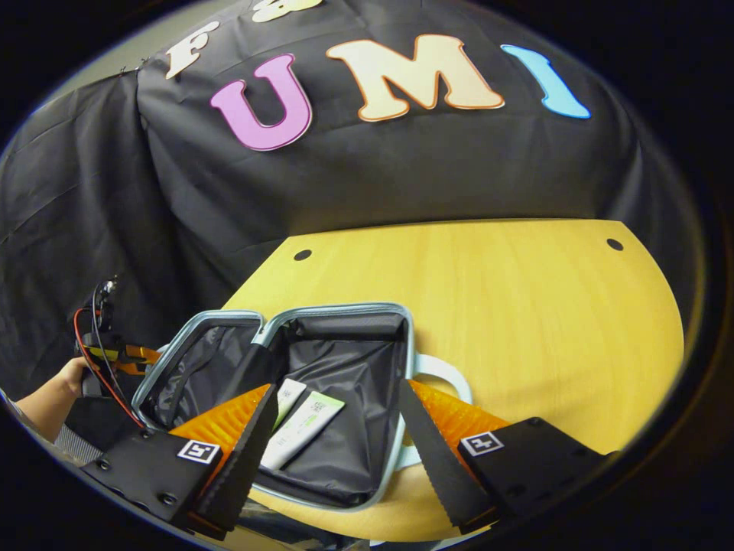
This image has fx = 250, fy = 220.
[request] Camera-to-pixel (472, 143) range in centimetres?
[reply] 48.6 centimeters
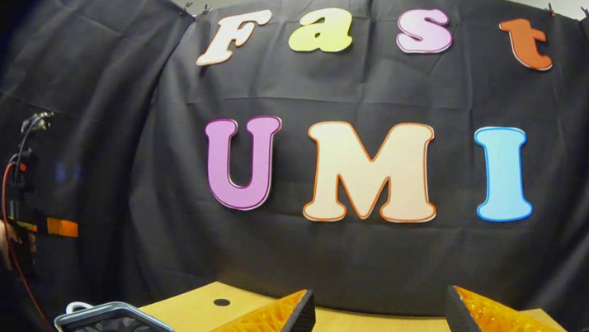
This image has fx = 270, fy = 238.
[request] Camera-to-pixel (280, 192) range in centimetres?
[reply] 76.7 centimeters
